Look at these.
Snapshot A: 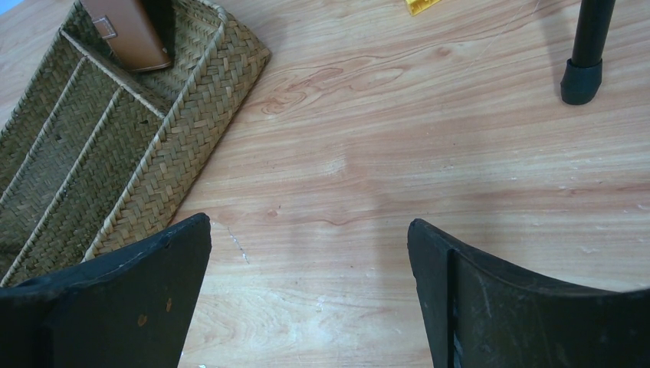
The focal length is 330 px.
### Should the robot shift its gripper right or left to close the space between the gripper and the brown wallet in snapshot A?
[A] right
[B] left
[B]

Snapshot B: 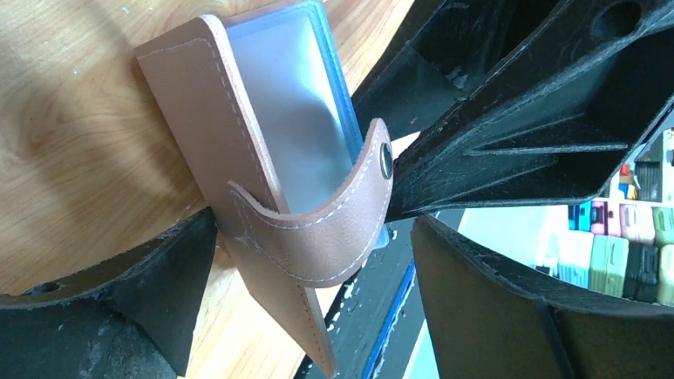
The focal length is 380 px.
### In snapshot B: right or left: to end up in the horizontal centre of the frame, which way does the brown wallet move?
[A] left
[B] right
[B]

